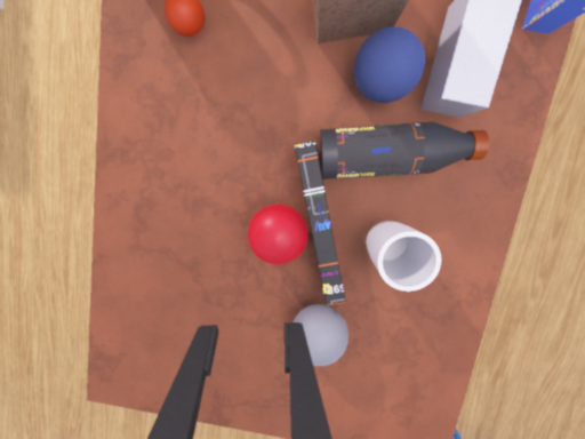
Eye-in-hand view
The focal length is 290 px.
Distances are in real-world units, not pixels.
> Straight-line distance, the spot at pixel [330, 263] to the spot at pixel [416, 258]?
9 cm
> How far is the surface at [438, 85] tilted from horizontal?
90°
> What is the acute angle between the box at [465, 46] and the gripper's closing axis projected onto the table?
78°
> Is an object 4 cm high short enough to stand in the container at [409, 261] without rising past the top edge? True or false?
true
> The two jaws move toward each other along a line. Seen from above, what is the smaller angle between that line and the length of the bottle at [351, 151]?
2°
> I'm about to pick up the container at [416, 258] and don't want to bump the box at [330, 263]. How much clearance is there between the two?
4 cm
